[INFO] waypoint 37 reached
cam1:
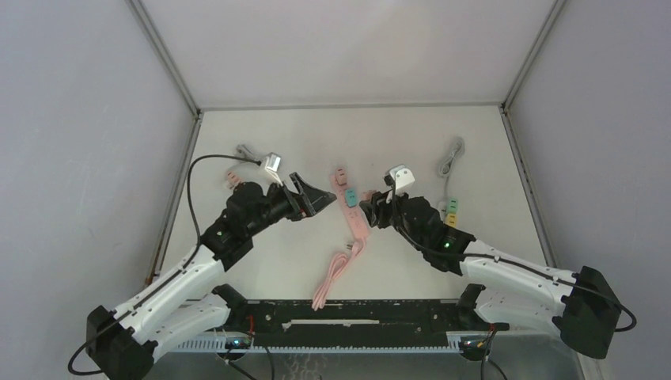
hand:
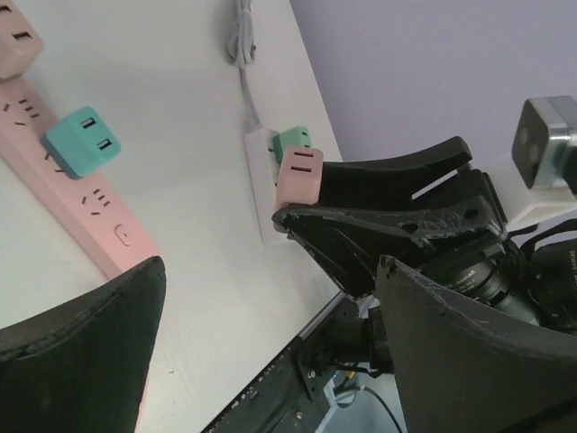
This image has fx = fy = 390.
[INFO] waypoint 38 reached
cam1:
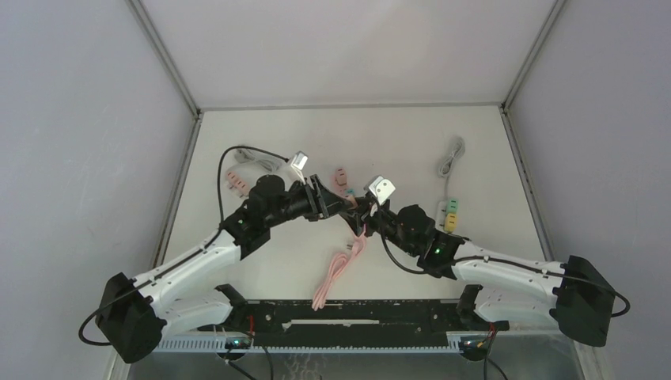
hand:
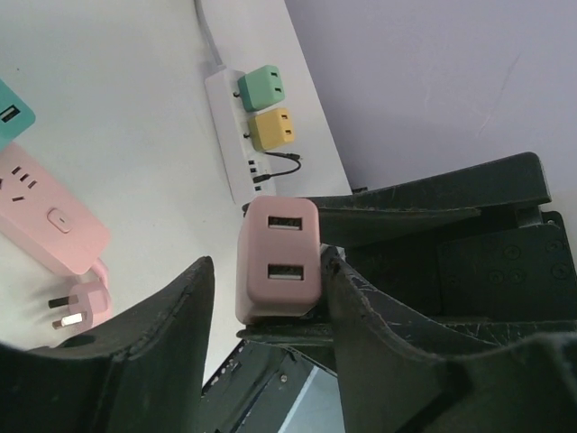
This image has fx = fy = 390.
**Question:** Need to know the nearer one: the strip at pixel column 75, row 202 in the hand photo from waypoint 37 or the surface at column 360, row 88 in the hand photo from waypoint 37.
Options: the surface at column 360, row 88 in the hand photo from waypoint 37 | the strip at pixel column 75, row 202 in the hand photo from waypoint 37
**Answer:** the strip at pixel column 75, row 202 in the hand photo from waypoint 37

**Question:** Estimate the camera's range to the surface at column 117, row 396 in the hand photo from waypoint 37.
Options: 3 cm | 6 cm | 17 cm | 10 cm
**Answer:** 10 cm

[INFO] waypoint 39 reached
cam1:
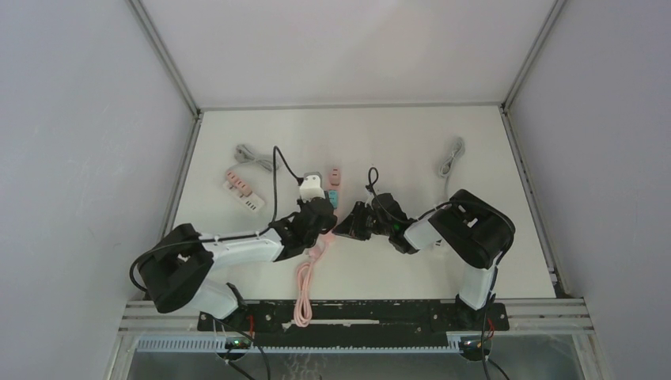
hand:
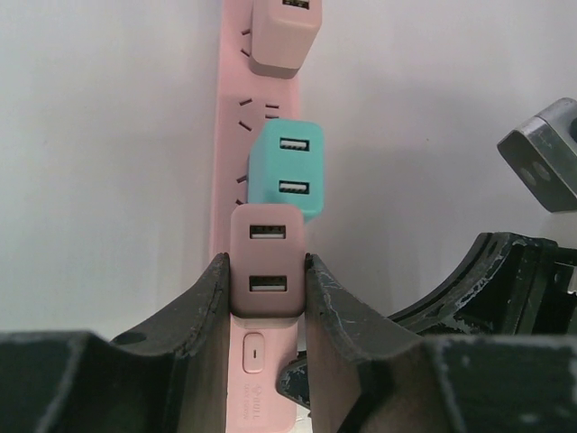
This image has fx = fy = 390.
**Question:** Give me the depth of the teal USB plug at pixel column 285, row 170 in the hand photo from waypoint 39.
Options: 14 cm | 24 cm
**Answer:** 14 cm

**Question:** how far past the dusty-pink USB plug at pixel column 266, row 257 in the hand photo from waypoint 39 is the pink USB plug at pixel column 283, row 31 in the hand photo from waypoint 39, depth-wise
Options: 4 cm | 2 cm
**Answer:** 4 cm

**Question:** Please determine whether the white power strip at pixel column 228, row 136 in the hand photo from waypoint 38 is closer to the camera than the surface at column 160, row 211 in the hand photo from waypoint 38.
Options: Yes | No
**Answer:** No

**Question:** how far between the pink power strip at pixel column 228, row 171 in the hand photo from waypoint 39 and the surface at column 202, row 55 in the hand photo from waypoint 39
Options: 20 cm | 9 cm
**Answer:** 9 cm

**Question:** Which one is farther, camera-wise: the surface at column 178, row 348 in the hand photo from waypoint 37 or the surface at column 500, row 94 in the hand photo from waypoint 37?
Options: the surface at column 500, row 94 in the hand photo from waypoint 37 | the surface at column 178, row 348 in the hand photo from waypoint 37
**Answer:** the surface at column 500, row 94 in the hand photo from waypoint 37

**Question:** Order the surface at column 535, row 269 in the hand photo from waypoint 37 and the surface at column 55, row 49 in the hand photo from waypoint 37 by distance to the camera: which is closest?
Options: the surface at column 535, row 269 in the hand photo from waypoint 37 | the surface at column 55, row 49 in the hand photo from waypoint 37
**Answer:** the surface at column 535, row 269 in the hand photo from waypoint 37

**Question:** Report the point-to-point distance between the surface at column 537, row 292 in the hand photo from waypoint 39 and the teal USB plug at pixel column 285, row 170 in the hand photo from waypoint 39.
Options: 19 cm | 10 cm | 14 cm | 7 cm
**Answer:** 10 cm

